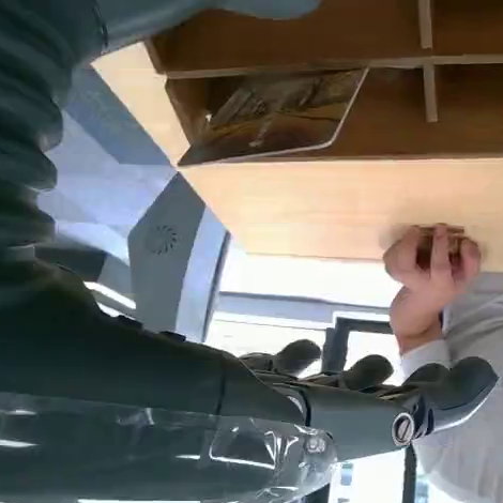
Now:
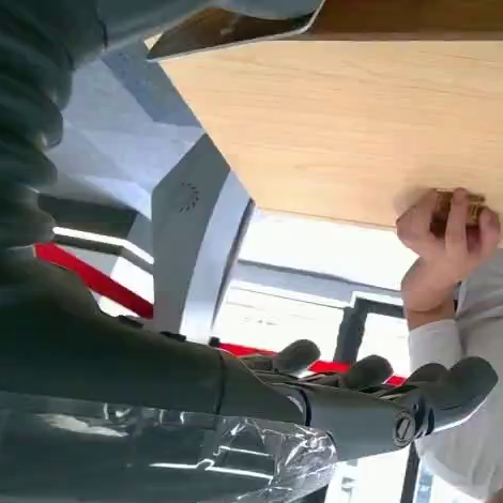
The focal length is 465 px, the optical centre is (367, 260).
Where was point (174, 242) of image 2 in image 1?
[157, 279]
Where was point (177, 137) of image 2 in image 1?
[145, 177]
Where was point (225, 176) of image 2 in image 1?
[200, 213]
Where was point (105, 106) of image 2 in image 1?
[69, 153]
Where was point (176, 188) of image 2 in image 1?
[152, 232]
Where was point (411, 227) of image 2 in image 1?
[397, 260]
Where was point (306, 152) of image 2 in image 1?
[294, 203]
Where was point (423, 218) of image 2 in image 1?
[408, 252]
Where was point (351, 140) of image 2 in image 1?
[337, 191]
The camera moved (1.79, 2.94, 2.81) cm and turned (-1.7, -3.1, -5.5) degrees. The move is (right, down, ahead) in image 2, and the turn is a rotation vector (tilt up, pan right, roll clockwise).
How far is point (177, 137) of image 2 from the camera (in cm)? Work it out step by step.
In image 1: (145, 177)
Lens distortion: small
Without the rotation = (145, 177) rotated by (1.7, 3.1, 5.5) degrees = (183, 145)
Disparity in y = 145 - 137 = 8 px, too small to triangulate
Estimated depth ≈ 207.3 cm
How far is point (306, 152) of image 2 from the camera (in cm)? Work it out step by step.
In image 1: (294, 203)
Lens distortion: small
Without the rotation = (294, 203) rotated by (1.7, 3.1, 5.5) degrees = (326, 184)
Disparity in y = 184 - 152 = 32 px
Pixels from centre = 184 - 260 = -76 px
Depth = (focal length · move down - pixels from centre · move ahead) / disparity = (465 · 2.94 - (-76) · 2.81) / 32 = (1367.1 - (-213.56)) / 32 = 1580.66 / 32 = 49.4 cm
